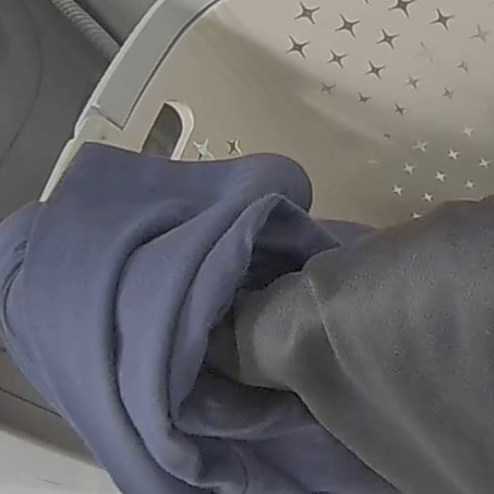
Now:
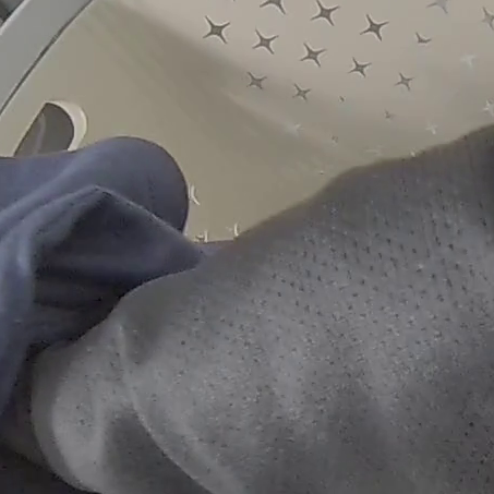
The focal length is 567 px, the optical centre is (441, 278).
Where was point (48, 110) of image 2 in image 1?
[165, 110]
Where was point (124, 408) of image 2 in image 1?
[315, 323]
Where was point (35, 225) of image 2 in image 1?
[253, 217]
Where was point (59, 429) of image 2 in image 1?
[258, 338]
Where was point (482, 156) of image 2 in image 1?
out of view
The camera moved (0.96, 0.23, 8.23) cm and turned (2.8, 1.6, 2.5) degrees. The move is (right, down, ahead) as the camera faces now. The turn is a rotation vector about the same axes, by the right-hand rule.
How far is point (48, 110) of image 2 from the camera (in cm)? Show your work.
Same point in image 1: (165, 110)
Lens distortion: too large to triangulate
Depth ≈ 23.8 cm
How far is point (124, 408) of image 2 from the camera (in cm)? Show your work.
Same point in image 1: (315, 323)
Lens distortion: too large to triangulate
Depth ≈ 8.5 cm
